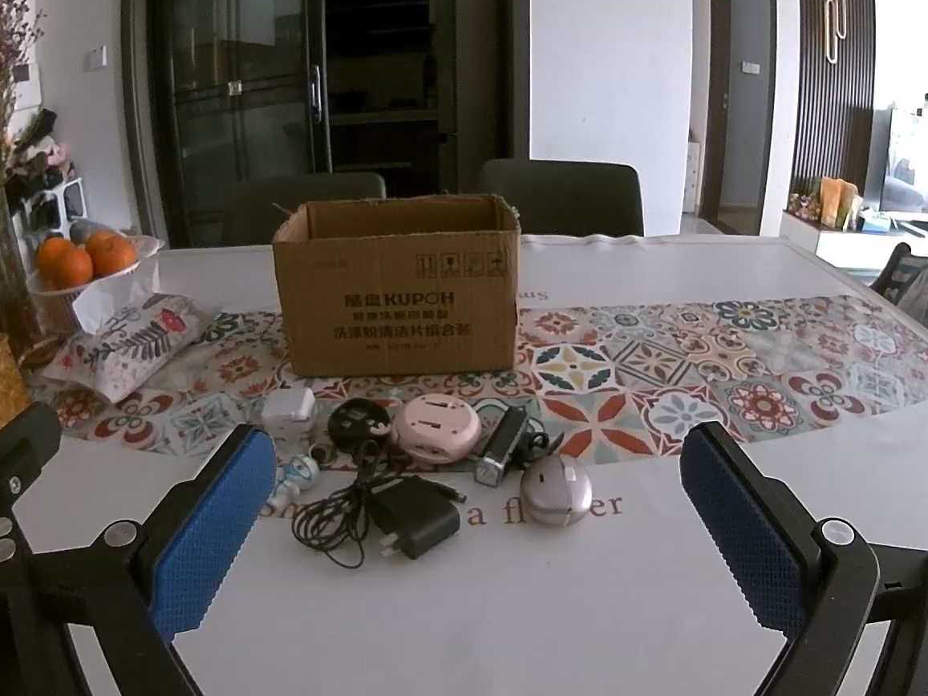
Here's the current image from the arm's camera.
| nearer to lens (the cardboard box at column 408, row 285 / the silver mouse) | the silver mouse |
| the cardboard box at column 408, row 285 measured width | 23 cm |
